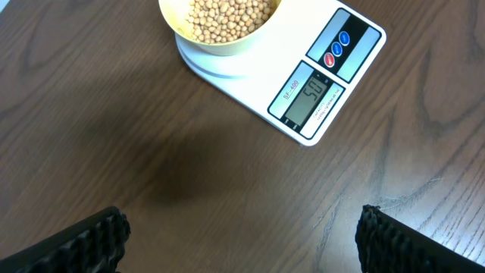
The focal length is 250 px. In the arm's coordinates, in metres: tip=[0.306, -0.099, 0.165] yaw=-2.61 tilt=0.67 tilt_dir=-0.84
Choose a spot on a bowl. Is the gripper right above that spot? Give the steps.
Bowl: at (180, 26)
Where the gripper would land: (267, 201)
Error right in the picture ≈ -0.078 m
Error up in the picture ≈ 0.165 m
Picture right, in the arm's axes = (cos(yaw), sin(yaw)) = (cos(-2.61), sin(-2.61)) = (-0.862, -0.507)
Picture up, in the arm's axes = (-sin(yaw), cos(yaw)) = (0.507, -0.862)
Move = error right × picture right + error up × picture up = -0.078 × (-0.862, -0.507) + 0.165 × (0.507, -0.862) = (0.151, -0.103) m
Target = tip + move = (0.306, -0.099) + (0.151, -0.103) = (0.457, -0.202) m
Distance to move = √(0.151² + (-0.103)²) = 0.183 m
Lined up (within 0.02 m)? 0.183 ≥ 0.02, so no
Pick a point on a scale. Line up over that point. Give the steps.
Scale: at (292, 79)
Where the gripper would land: (267, 201)
Error right in the picture ≈ 0.028 m
Error up in the picture ≈ 0.125 m
Picture right, in the arm's axes = (cos(yaw), sin(yaw)) = (cos(-2.61), sin(-2.61)) = (-0.862, -0.507)
Picture up, in the arm's axes = (-sin(yaw), cos(yaw)) = (0.507, -0.862)
Move = error right × picture right + error up × picture up = 0.028 × (-0.862, -0.507) + 0.125 × (0.507, -0.862) = (0.039, -0.122) m
Target = tip + move = (0.306, -0.099) + (0.039, -0.122) = (0.345, -0.221) m
Distance to move = √(0.039² + (-0.122)²) = 0.128 m
Lined up already (within 0.02 m)? 0.128 ≥ 0.02, so no
